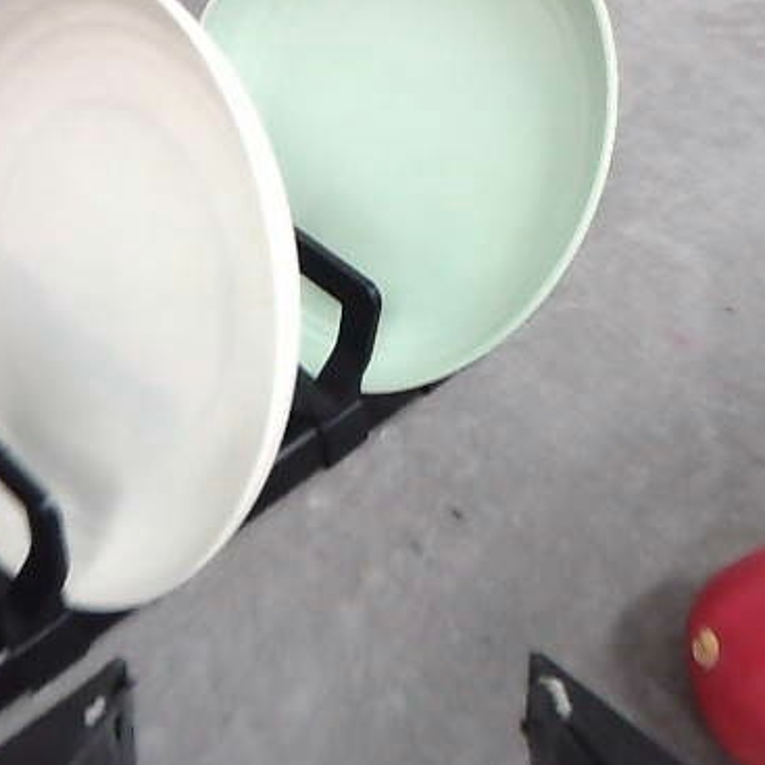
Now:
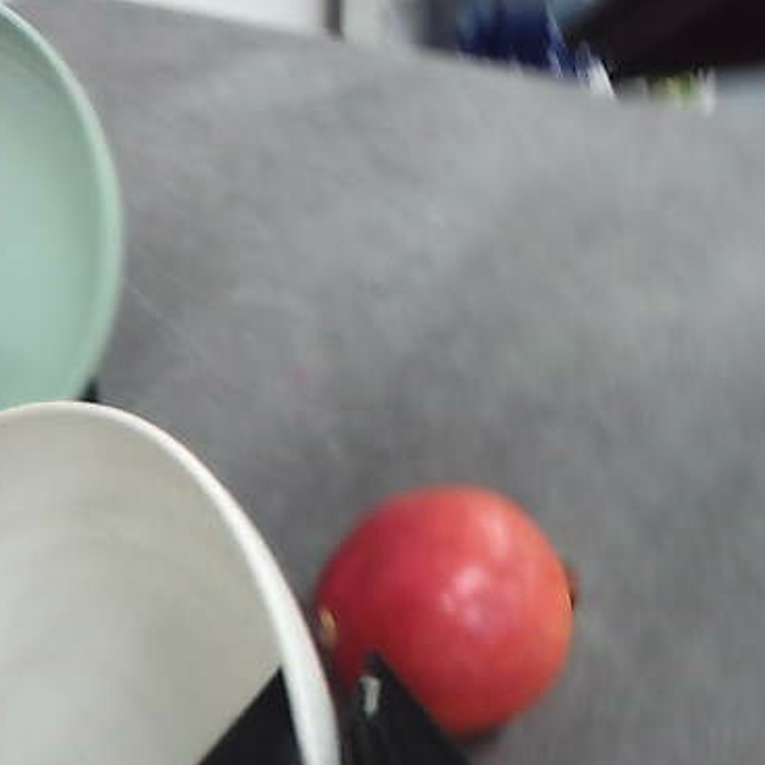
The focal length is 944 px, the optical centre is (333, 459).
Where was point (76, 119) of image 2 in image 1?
[590, 62]
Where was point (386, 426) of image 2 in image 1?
[764, 423]
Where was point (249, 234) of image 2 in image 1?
[651, 161]
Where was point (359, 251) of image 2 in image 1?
out of view
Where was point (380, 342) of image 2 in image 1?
out of view
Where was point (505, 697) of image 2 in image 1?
out of view
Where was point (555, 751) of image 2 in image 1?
out of view
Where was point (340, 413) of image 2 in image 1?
[718, 396]
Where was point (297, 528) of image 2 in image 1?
[656, 509]
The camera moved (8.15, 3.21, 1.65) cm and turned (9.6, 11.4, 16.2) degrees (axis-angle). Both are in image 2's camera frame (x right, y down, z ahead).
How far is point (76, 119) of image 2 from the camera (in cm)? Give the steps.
In image 1: (590, 62)
Lens distortion: small
Without the rotation = (590, 62) rotated by (-9.6, -11.4, -16.2) degrees = (300, 217)
Disparity in x = 300 - 76 = 224 px
Pixels from centre = 300 - 333 = -33 px
Depth = (focal length * move right - pixels from centre * move ahead) / disparity = (944 * 8.15 - (-33) * 1.65) / 224 = (7693.6 - (-54.45)) / 224 = 7748.05 / 224 = 34.6 cm
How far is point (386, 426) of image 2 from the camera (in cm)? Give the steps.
In image 1: (764, 423)
Lens distortion: small
Without the rotation = (764, 423) rotated by (-9.6, -11.4, -16.2) degrees = (551, 491)
Disparity in x = 551 - 386 = 165 px
Pixels from centre = 551 - 333 = 218 px
Depth = (focal length * move right - pixels from centre * move ahead) / disparity = (944 * 8.15 - 218 * 1.65) / 165 = (7693.6 - 359.7) / 165 = 7333.9 / 165 = 44.4 cm
